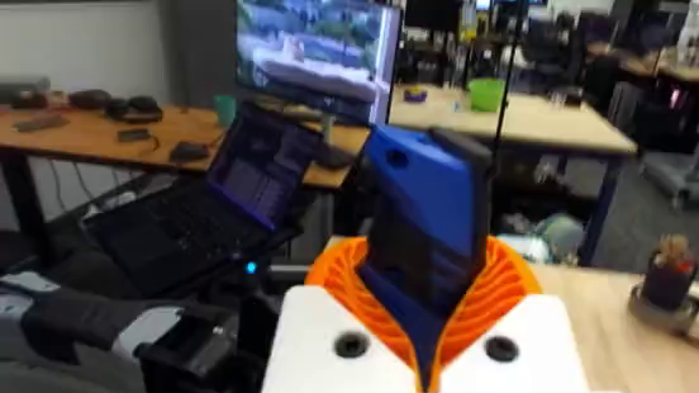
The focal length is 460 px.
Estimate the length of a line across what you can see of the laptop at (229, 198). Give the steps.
Physical size: about 42.1 cm
Edges: (129, 275), (317, 131)
Size in pixels = sqrt((317 - 129)^2 + (275 - 131)^2) = 237 px
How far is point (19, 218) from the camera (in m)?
2.14
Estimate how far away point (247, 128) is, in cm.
102.5
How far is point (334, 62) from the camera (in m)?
1.51
